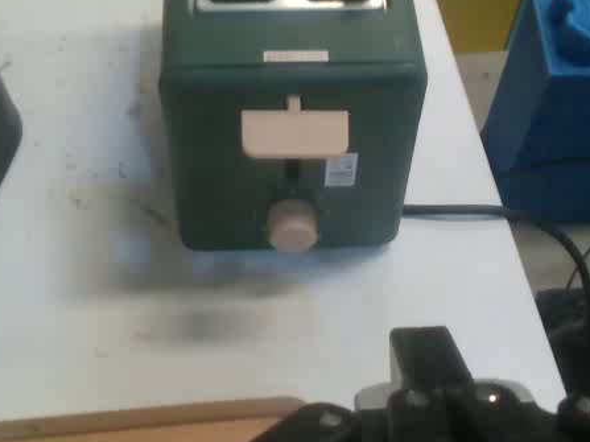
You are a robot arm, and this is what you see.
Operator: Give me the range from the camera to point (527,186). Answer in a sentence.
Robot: Point (527,186) sits about 1.096 m away.
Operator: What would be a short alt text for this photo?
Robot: Green toaster on a white table
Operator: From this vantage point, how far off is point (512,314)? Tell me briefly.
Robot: Close to 0.470 m.
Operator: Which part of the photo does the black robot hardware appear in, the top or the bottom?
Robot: It appears at the bottom of the photo.
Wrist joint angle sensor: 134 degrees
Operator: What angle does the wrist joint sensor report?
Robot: 134 degrees
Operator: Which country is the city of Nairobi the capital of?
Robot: Kenya
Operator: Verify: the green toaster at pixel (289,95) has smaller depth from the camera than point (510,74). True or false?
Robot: True.
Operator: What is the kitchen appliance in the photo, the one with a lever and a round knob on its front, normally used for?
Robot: Toasting bread
